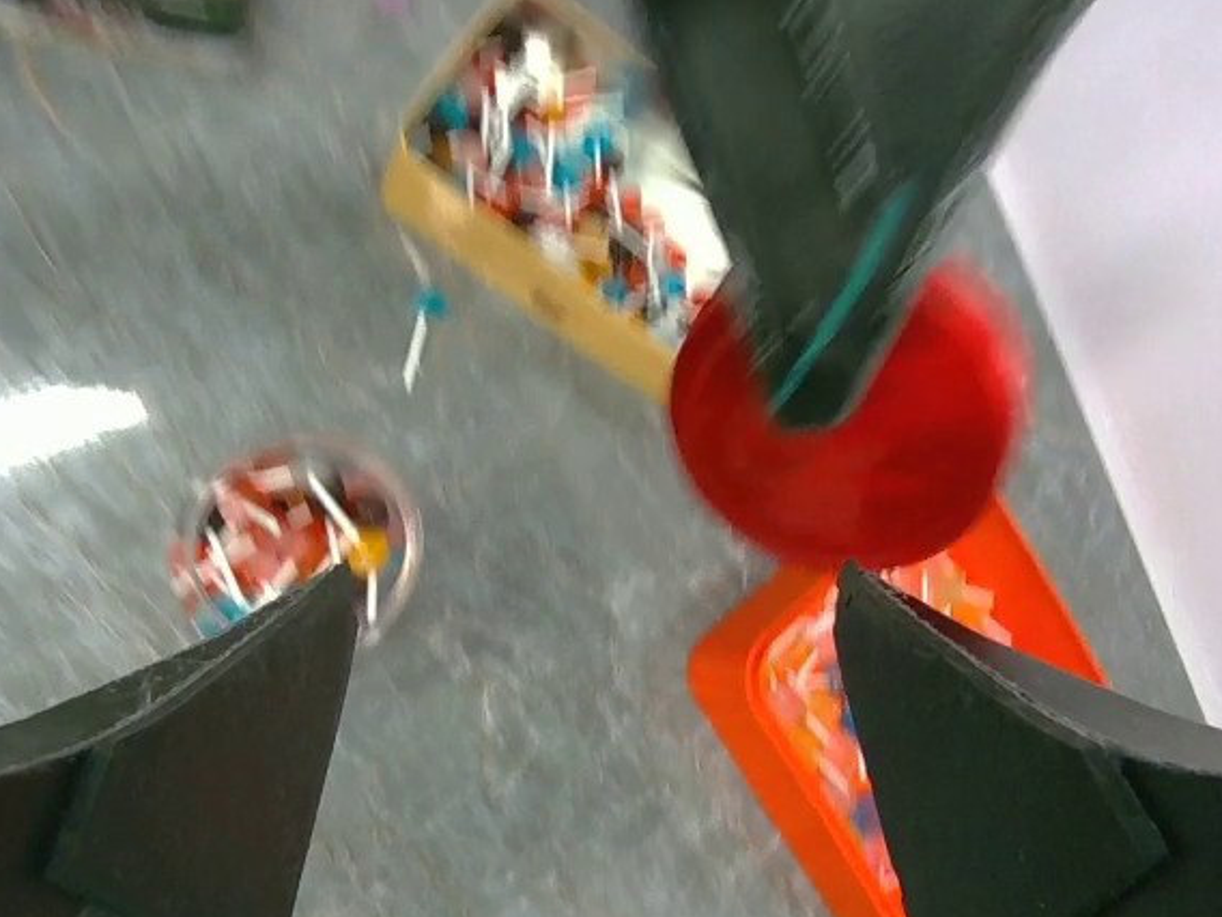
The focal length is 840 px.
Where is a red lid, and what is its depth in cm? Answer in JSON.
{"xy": [878, 489], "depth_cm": 15.3}
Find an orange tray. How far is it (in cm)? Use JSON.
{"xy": [846, 862], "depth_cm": 37.6}
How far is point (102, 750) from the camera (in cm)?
7.6
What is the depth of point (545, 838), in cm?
37.0
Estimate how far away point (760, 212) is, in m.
0.132
